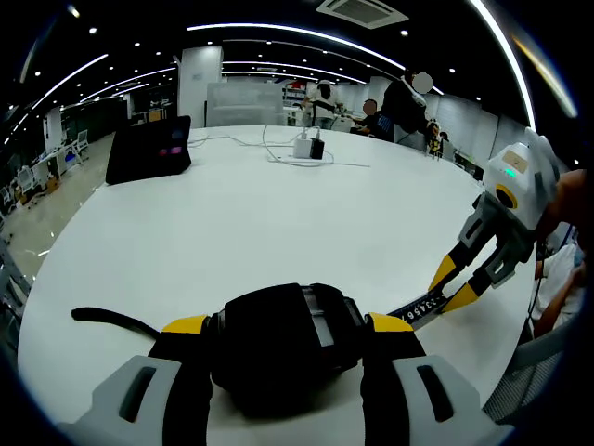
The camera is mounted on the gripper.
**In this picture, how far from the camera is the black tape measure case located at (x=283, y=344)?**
about 0.07 meters

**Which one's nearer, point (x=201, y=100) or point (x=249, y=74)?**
point (x=201, y=100)

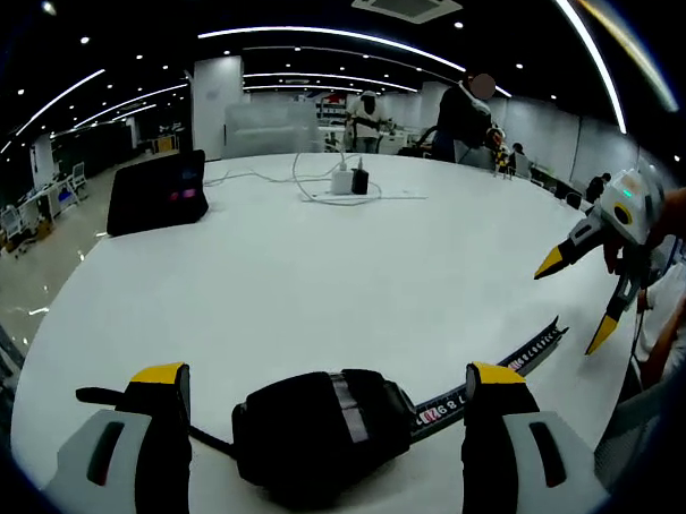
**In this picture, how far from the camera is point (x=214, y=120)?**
about 3.48 meters

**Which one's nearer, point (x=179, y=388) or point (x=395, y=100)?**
point (x=179, y=388)

